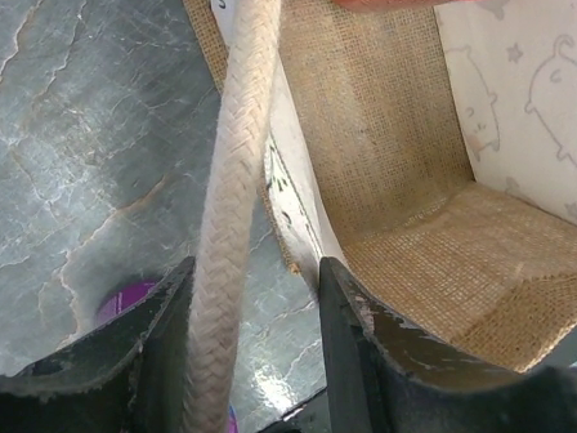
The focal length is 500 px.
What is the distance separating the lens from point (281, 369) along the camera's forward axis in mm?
333

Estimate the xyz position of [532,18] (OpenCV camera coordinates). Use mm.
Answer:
(106, -86, 217)

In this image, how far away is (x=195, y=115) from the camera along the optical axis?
10.35 inches

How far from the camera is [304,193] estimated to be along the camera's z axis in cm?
15.4

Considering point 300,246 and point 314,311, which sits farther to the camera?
point 314,311

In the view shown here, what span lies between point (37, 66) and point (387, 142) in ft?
0.63

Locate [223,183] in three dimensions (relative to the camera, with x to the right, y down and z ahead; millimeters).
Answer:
(-12, -6, 93)

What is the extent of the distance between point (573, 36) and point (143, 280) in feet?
0.79

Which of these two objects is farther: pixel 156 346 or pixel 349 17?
pixel 349 17

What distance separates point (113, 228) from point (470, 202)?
0.20m

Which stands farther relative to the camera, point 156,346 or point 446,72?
point 446,72

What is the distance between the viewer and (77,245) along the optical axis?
26.8 cm

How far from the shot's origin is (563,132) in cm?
22.3

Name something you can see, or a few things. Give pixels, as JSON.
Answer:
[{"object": "cream rope handle", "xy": [241, 110]}]

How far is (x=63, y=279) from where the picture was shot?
27.2 centimetres

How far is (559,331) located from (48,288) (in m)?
0.24

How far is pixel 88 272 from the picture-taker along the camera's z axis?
275 millimetres

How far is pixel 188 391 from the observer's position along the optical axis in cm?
9.1
